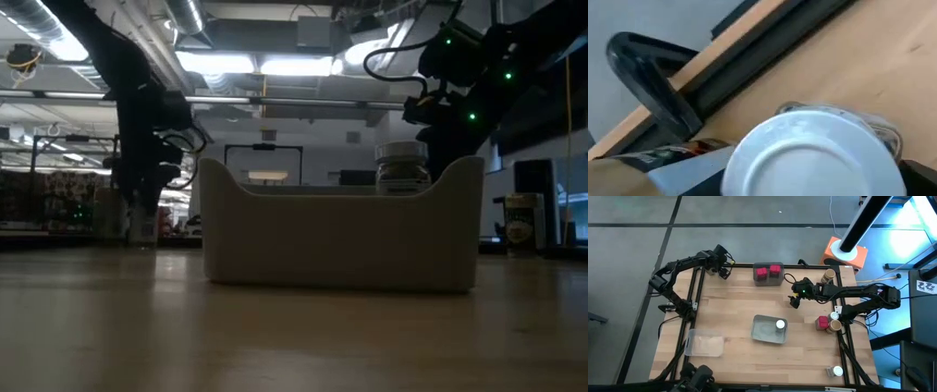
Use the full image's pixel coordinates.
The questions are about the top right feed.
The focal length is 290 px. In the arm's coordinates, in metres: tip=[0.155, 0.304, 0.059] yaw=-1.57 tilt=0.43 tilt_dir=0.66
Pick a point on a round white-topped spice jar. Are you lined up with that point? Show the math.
Round white-topped spice jar: at (811, 195)
Going straight down, the gripper lands at: (819, 173)
Gap right in the image ≈ 0.005 m, ignoring height (the point only appears left of the landing spot because of the viewpoint)
Gap up in the image ≈ 0.001 m
Image right, in the arm's axes = (cos(yaw), sin(yaw)) = (cos(-1.57), sin(-1.57)) = (0.001, -1.000)
Image up, in the arm's axes = (-sin(yaw), cos(yaw)) = (1.000, 0.001)
Move = gap right * image right + gap up * image up = 0.005 * (0.001, -1.000) + 0.001 * (1.000, 0.001) = (0.001, -0.005) m
Target = tip + move = (0.155, 0.304) + (0.001, -0.005) = (0.156, 0.299) m
Distance to move = sqrt(0.001^2 + (-0.005)^2) = 0.005 m
Lined up (within 0.02 m)? 0.005 < 0.02, so yes
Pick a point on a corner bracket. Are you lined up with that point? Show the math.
Corner bracket: at (652, 84)
Going straight down, the gripper lands at: (819, 173)
Gap right in the image ≈ -0.104 m
Gap up in the image ≈ 0.041 m
Image right, in the arm's axes = (cos(yaw), sin(yaw)) = (cos(-1.57), sin(-1.57)) = (0.001, -1.000)
Image up, in the arm's axes = (-sin(yaw), cos(yaw)) = (1.000, 0.001)
Move = gap right * image right + gap up * image up = -0.104 * (0.001, -1.000) + 0.041 * (1.000, 0.001) = (0.041, 0.104) m
Target = tip + move = (0.155, 0.304) + (0.041, 0.104) = (0.196, 0.408) m
Distance to move = sqrt(0.041^2 + 0.104^2) = 0.112 m
Lined up (within 0.02 m)? 0.112 >= 0.02, so no
